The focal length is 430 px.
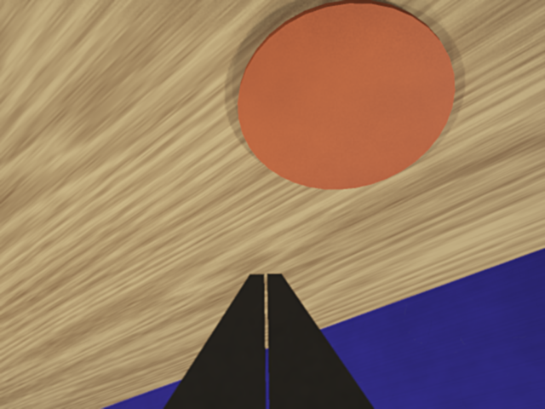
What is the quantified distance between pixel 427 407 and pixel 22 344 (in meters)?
0.52

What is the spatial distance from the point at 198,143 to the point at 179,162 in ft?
0.06

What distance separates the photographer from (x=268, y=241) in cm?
27.7

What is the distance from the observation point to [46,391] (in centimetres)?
47.0

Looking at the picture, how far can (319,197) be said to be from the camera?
24.8cm

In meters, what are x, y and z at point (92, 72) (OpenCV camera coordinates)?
(-0.082, -0.060, 0.194)

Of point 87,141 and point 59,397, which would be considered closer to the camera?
point 87,141

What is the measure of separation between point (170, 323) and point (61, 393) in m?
0.22

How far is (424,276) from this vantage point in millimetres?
302

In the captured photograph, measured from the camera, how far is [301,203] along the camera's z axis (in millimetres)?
251

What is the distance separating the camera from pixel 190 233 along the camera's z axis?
0.27 meters

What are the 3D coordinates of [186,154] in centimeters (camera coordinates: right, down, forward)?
(-4.5, -2.6, 22.7)

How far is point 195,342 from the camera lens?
0.38 meters

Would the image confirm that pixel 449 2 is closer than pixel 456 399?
Yes

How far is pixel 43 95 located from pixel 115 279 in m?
0.15

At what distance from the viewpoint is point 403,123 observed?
20.6 cm

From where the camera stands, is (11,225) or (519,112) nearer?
(519,112)
